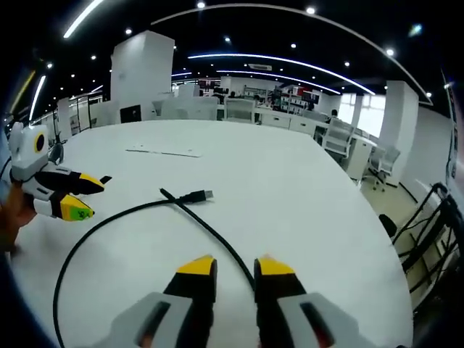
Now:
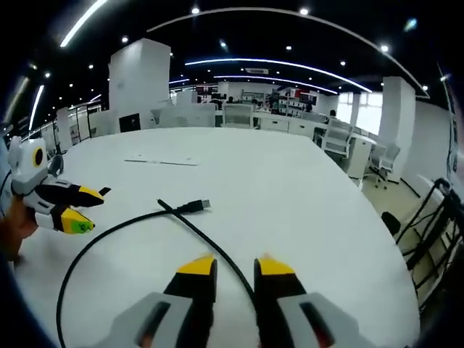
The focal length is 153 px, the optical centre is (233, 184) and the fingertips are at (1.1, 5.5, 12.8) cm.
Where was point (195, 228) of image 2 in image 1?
[198, 217]
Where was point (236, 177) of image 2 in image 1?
[238, 170]
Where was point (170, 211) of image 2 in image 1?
[173, 200]
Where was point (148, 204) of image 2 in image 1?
[150, 192]
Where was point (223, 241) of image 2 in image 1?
[226, 232]
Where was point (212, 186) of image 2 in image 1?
[214, 178]
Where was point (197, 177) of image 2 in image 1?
[199, 168]
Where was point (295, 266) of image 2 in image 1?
[294, 265]
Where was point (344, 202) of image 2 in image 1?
[344, 201]
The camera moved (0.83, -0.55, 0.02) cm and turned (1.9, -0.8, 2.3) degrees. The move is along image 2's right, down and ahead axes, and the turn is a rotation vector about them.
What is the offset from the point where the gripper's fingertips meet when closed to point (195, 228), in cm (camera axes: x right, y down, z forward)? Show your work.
In image 1: (198, 217)
Lens distortion: small
With the camera's turn undone = (198, 217) rotated by (-1.9, 0.8, -2.3) degrees = (201, 224)
Disparity in x = 201 - 195 = 6 px, too small to triangulate
Estimated depth ~ 19.1 cm
Right of the camera ~ -5.0 cm
Down from the camera ~ 5.7 cm
Offset = (right, down, depth) - fingertips = (-5.0, 5.7, 19.1) - (1.1, 5.5, 12.8) = (-6.1, 0.2, 6.3) cm
If I closed now, would that point be between the fingertips? no
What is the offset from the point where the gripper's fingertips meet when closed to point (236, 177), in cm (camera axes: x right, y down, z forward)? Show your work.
In image 1: (238, 170)
Lens distortion: small
With the camera's turn undone = (238, 170) rotated by (-1.9, 0.8, -2.3) degrees = (240, 175)
Disparity in x = 240 - 236 = 4 px, too small to triangulate
Estimated depth ~ 33.6 cm
Right of the camera ~ 0.8 cm
Down from the camera ~ -1.6 cm
Offset = (right, down, depth) - fingertips = (0.8, -1.6, 33.6) - (1.1, 5.5, 12.8) = (-0.3, -7.1, 20.8) cm
If I closed now, would that point be between the fingertips? no
